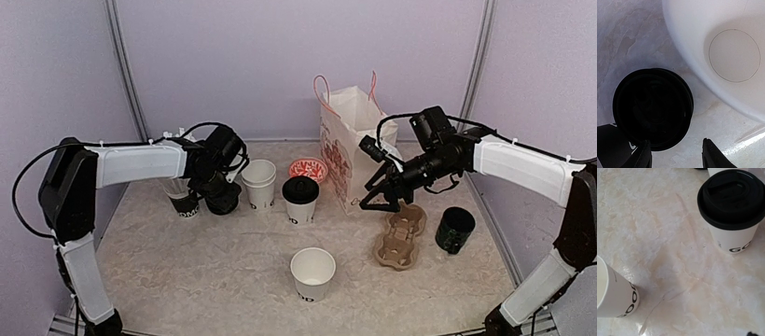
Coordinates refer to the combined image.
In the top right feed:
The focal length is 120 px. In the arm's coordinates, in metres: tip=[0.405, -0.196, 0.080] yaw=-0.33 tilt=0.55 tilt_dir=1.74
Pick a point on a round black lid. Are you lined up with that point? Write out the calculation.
Round black lid: pixel (653, 109)
Where the gripper would land: (684, 133)
Error right in the image ≈ -0.039 m
Error up in the image ≈ 0.024 m
Image right, in the arm's axes = (cos(yaw), sin(yaw)) = (cos(-0.33), sin(-0.33)) = (0.946, -0.324)
Image up, in the arm's axes = (-sin(yaw), cos(yaw)) = (0.324, 0.946)
Move = error right × image right + error up × image up = -0.039 × (0.946, -0.324) + 0.024 × (0.324, 0.946) = (-0.029, 0.035) m
New position = tip + move = (0.405, -0.196) + (-0.029, 0.035) = (0.376, -0.161) m
Length of the move = √((-0.029)² + 0.035²) = 0.045 m
Lined up (within 0.02 m)? 0.045 ≥ 0.02, so no
